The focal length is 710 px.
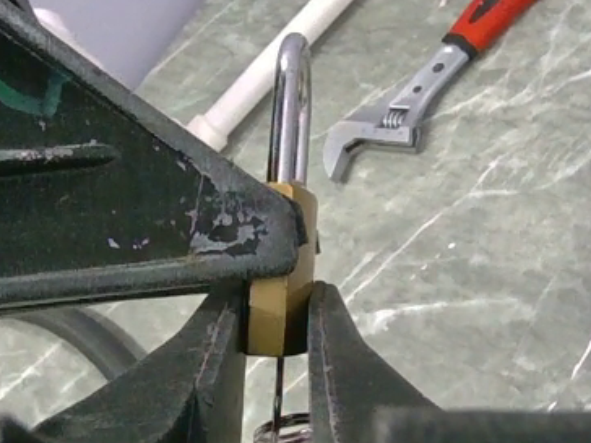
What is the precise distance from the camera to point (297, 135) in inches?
5.18

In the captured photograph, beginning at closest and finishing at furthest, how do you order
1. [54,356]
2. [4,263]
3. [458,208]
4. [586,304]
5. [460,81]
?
[4,263]
[586,304]
[458,208]
[460,81]
[54,356]

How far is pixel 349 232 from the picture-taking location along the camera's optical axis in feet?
1.533

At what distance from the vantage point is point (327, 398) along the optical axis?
8.4 cm

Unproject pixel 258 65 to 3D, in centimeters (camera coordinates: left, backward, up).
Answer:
(2.9, -56.0, 12.4)

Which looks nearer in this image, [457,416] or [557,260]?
[457,416]

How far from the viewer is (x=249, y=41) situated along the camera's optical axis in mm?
633

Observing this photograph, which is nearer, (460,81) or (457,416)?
(457,416)

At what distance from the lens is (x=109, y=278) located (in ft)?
0.385

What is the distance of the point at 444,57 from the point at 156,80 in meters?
0.318

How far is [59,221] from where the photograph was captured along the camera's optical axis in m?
0.121

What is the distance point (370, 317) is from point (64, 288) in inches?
12.85

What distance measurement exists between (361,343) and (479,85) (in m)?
0.392

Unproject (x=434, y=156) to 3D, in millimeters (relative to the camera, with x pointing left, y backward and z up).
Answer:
(-91, -459, 42)

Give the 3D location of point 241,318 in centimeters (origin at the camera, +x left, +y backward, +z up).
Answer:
(1.0, -12.5, -1.7)

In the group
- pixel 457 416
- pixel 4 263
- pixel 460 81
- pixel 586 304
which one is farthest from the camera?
pixel 460 81

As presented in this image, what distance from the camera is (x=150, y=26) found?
27.97 inches

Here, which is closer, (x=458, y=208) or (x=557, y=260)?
(x=557, y=260)

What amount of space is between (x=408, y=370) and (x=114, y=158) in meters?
0.307

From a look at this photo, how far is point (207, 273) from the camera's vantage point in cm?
11.9

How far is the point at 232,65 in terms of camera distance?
24.84 inches

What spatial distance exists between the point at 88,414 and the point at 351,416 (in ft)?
0.095

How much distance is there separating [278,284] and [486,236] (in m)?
0.306
